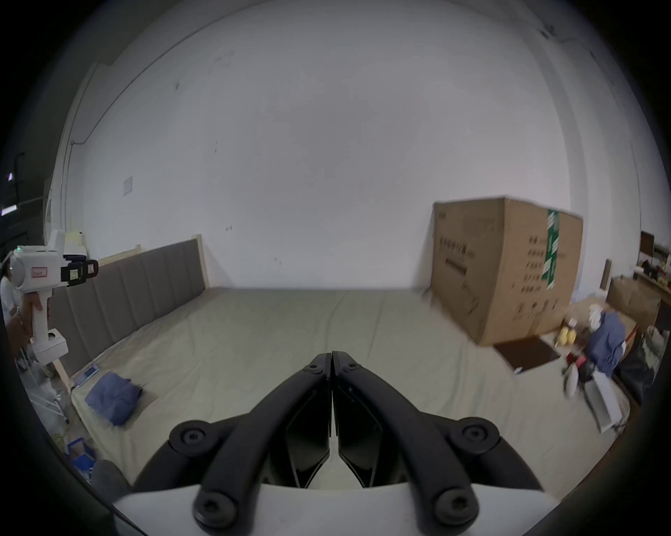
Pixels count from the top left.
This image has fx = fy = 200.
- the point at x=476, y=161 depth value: 87 centimetres
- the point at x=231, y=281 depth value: 124 centimetres
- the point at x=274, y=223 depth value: 111 centimetres
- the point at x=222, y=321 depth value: 78 centimetres
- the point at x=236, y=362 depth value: 54 centimetres
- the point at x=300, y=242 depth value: 113 centimetres
